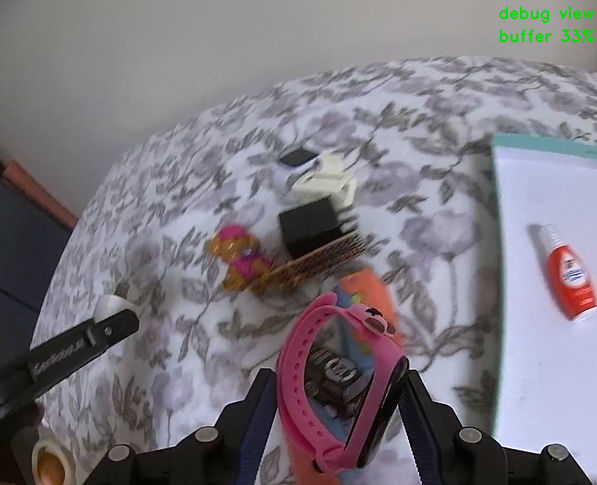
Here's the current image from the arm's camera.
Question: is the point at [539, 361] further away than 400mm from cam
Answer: No

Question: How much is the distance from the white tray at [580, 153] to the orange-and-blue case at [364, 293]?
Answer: 251mm

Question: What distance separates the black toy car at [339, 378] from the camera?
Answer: 173mm

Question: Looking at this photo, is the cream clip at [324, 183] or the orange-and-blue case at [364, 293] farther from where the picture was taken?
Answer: The cream clip

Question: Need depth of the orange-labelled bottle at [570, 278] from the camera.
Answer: 147mm

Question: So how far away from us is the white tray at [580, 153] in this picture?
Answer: 191mm

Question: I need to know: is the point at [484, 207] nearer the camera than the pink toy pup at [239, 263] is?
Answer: Yes

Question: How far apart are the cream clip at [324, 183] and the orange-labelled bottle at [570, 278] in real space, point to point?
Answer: 220mm

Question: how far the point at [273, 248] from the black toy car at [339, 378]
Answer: 156mm

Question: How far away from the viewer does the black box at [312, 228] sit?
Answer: 257mm

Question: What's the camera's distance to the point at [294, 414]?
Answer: 107mm

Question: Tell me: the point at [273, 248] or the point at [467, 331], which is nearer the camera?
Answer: The point at [467, 331]

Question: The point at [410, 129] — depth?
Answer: 314mm

